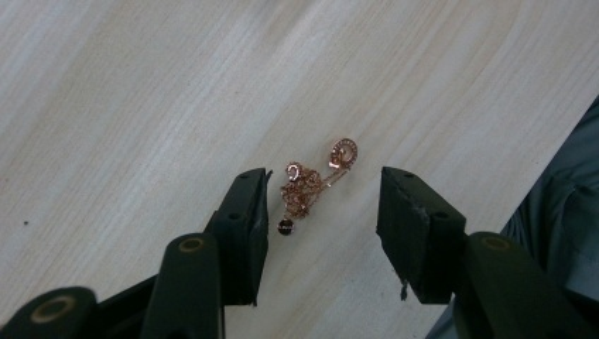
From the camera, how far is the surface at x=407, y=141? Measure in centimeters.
~13.1 centimeters
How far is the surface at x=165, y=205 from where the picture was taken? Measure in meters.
~0.127 meters
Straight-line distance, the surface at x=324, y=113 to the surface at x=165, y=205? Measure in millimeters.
~76 millimeters
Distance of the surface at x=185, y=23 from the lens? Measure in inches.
~4.9 inches
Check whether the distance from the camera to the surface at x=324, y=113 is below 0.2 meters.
Yes
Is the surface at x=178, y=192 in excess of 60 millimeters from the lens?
Yes
